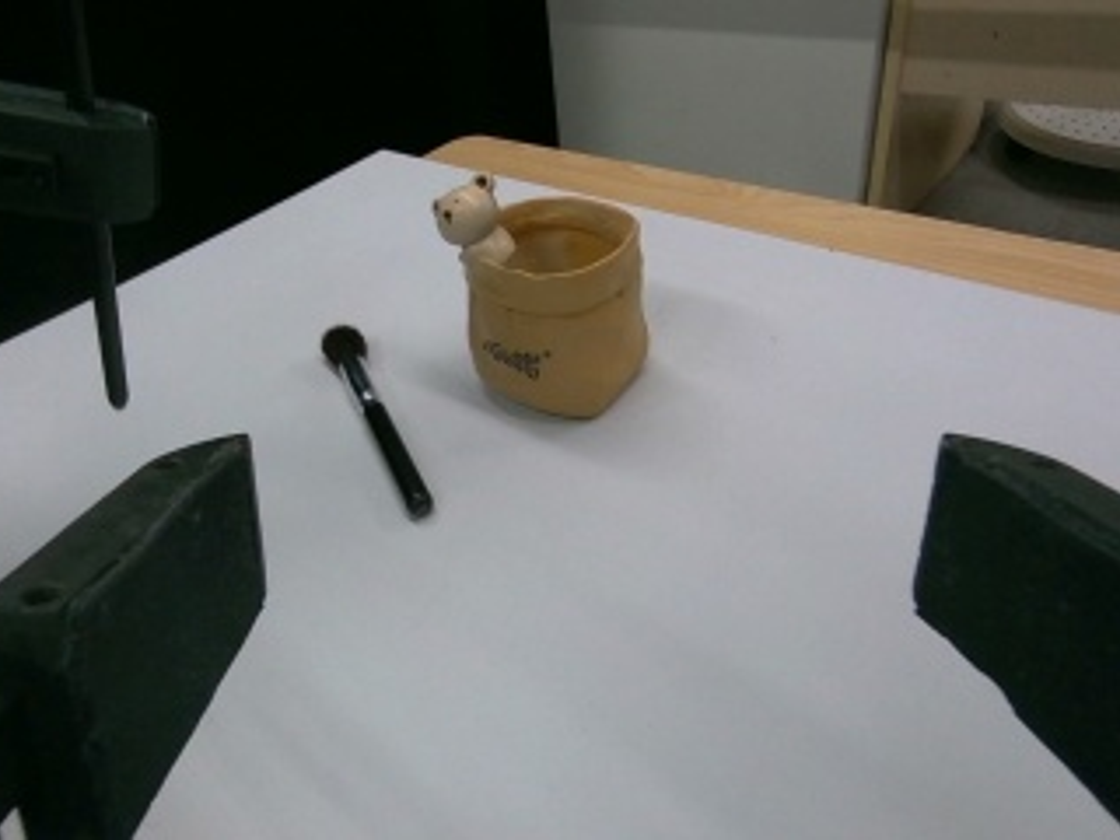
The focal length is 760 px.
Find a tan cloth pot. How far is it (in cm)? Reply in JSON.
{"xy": [561, 327], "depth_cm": 31.5}
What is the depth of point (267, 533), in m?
0.325
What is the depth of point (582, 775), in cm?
22.6
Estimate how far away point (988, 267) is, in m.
0.424
